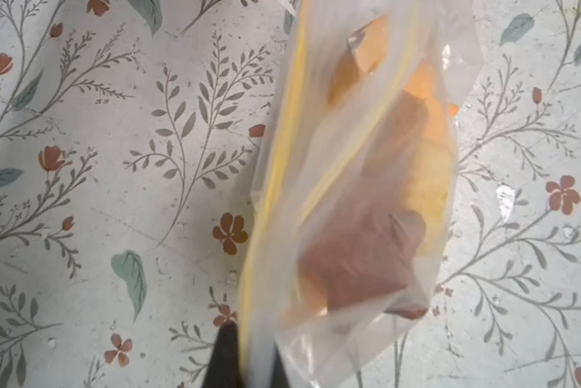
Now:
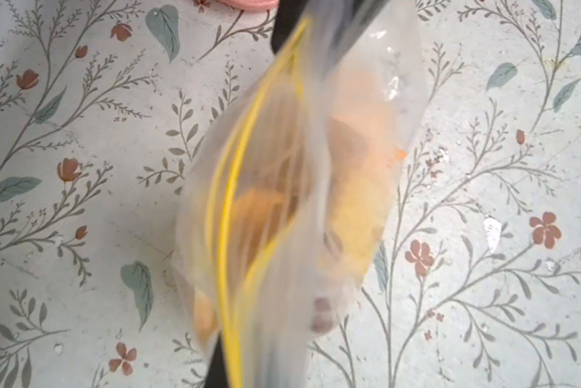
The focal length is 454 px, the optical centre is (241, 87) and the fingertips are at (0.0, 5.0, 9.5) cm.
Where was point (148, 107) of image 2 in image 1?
[131, 87]
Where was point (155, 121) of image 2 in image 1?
[139, 101]
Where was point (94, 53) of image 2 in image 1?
[70, 31]
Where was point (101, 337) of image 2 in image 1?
[95, 329]
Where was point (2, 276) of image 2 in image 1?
out of view
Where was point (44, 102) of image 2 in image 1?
[21, 87]
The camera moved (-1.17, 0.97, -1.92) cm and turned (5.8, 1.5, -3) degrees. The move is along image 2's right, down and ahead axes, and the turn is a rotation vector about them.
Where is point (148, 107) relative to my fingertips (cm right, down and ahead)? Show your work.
Match in image 1: (131, 87)
Lens distortion: small
Corrected for the turn = (131, 87) rotated by (-5.8, -1.5, 3) degrees = (117, 127)
Shift in x = 117 - 148 = -31 px
Pixels from centre = 117 - 241 = -124 px
Depth = (focal length * move right - pixels from centre * move ahead) / shift = (454 * (-1.17) - (-124) * (-1.92)) / (-31) = (-531.18 - 238.08) / (-31) = -769.26 / (-31) = 24.8 cm
Right of the camera = (x - centre x) * depth / focal length = (148 - 241) * 24.8 / 454 = -5.1 cm
Down from the camera = (y - centre y) * depth / focal length = (107 - 87) * 24.8 / 454 = 1.1 cm
Offset = (right, down, depth) - fingertips = (-5.1, 1.1, 24.8) - (0.0, 5.0, 9.5) = (-5.1, -3.9, 15.3) cm
Would closing now pinch that exact spot? no
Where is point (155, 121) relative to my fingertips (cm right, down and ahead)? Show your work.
Match in image 1: (139, 101)
Lens distortion: small
Corrected for the turn = (139, 101) rotated by (-5.8, -1.5, 3) degrees = (124, 142)
Shift in x = 124 - 155 = -31 px
Pixels from centre = 124 - 241 = -117 px
Depth = (focal length * move right - pixels from centre * move ahead) / shift = (454 * (-1.17) - (-117) * (-1.92)) / (-31) = (-531.18 - 224.64) / (-31) = -755.82 / (-31) = 24.4 cm
Right of the camera = (x - centre x) * depth / focal length = (155 - 241) * 24.4 / 454 = -4.6 cm
Down from the camera = (y - centre y) * depth / focal length = (121 - 87) * 24.4 / 454 = 1.8 cm
Offset = (right, down, depth) - fingertips = (-4.6, 1.8, 24.4) - (0.0, 5.0, 9.5) = (-4.6, -3.2, 14.9) cm
Would closing now pinch that exact spot? no
